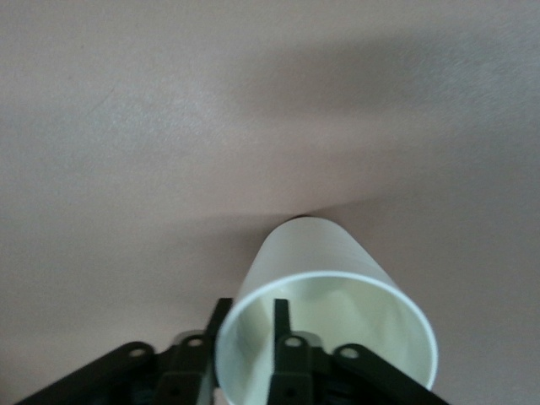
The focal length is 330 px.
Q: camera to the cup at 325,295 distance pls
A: 19.4 cm
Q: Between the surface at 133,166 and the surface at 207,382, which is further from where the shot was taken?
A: The surface at 133,166
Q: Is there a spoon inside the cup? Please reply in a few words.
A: No, there's no spoon.
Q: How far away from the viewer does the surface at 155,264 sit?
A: 19.9 cm
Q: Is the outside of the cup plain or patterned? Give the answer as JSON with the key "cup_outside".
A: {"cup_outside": "plain"}
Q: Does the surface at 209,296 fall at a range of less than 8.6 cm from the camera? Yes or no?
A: No
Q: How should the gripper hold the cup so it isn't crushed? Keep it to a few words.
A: Pinch its wall gently.
